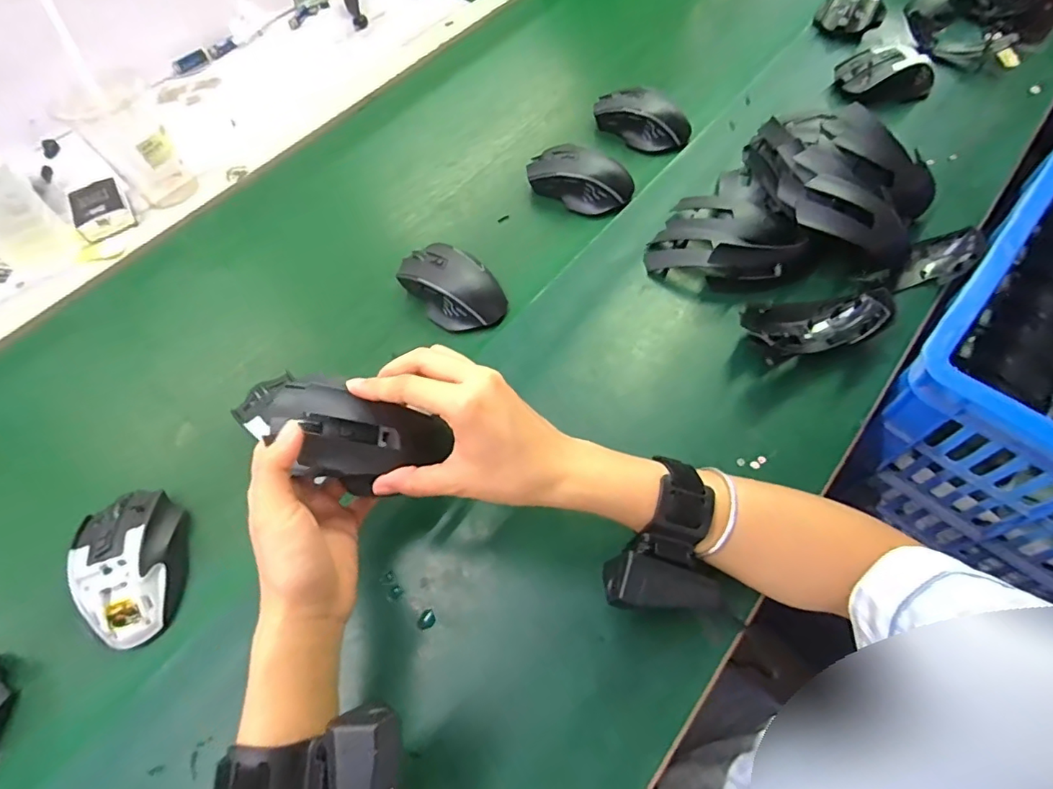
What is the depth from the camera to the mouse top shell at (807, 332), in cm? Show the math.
Edges: (741, 327), (895, 307)
Actual size parallel to the image plane ≈ 13.5 cm
Size in the image = √((895 − 741)² + (327 − 307)²) = 155 px
Focal length ≈ 540 px
Depth = focal length × actual size ÷ size in the image = 540 × 13.5 ÷ 155 = 47.0 cm
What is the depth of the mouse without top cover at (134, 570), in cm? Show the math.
Edges: (131, 492), (130, 650)
Actual size parallel to the image plane ≈ 12.0 cm
Size in the image = √((131 − 130)² + (650 − 492)²) = 158 px
Depth = focal length × actual size ÷ size in the image = 540 × 12.0 ÷ 158 = 41.0 cm
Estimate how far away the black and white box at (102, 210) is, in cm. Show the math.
Edges: (72, 223), (128, 199)
Actual size parallel to the image plane ≈ 6.9 cm
Size in the image = √((128 − 72)² + (223 − 199)²) = 61 px
Depth = focal length × actual size ÷ size in the image = 540 × 6.9 ÷ 61 = 61.1 cm
